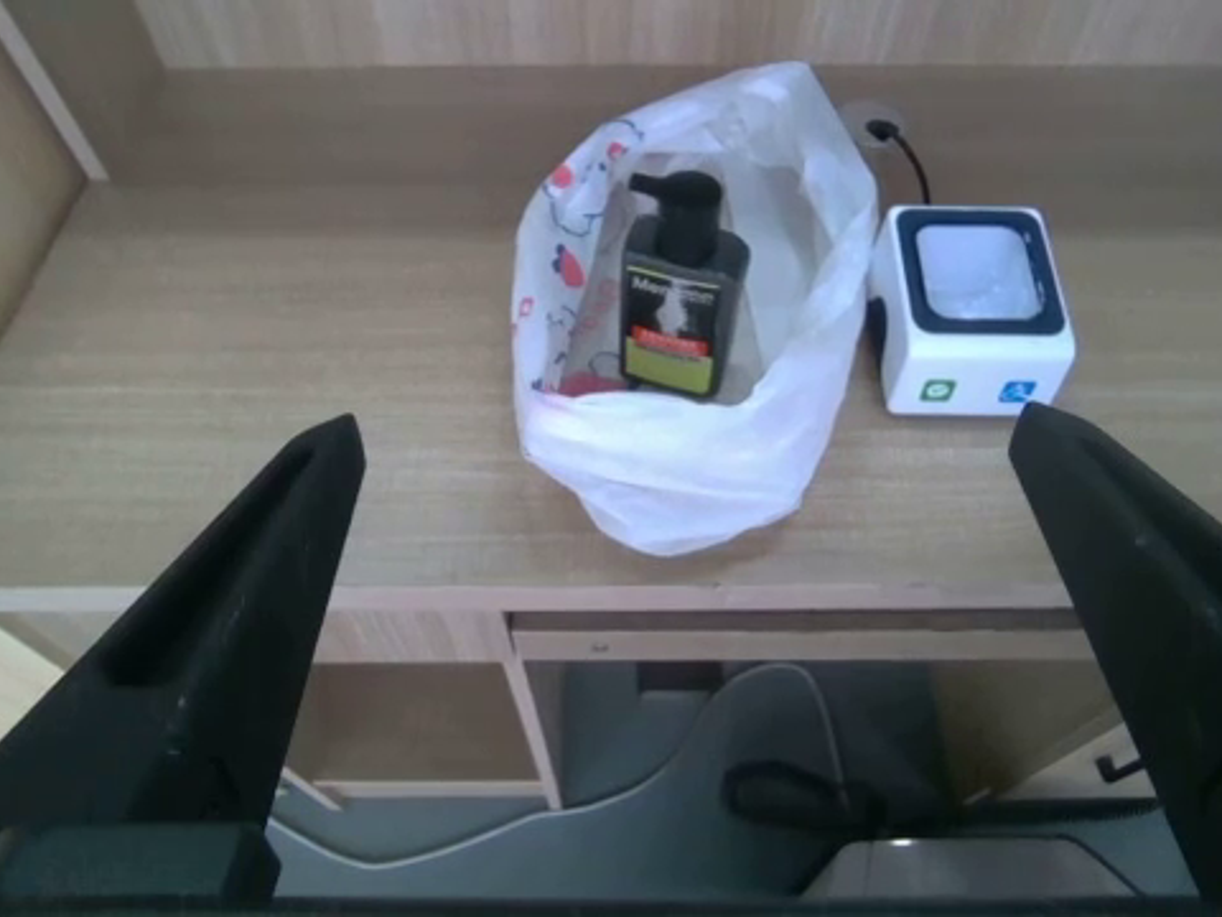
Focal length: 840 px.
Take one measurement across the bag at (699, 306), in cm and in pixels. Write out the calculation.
Actual span ~ 19.0 cm
Endpoints: (512, 291), (860, 320)
Span in the image = sqrt((860 - 512)**2 + (320 - 291)**2) = 349 px
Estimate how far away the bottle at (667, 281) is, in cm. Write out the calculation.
Actual span ~ 5.9 cm
Endpoints: (622, 278), (738, 288)
Span in the image = sqrt((738 - 622)**2 + (288 - 278)**2) = 116 px
Distance = focal length * actual span / span in the image = 840 * 5.9 / 116 = 42.7 cm
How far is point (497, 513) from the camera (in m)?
0.44
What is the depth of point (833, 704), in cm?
107.7
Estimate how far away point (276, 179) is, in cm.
59.2
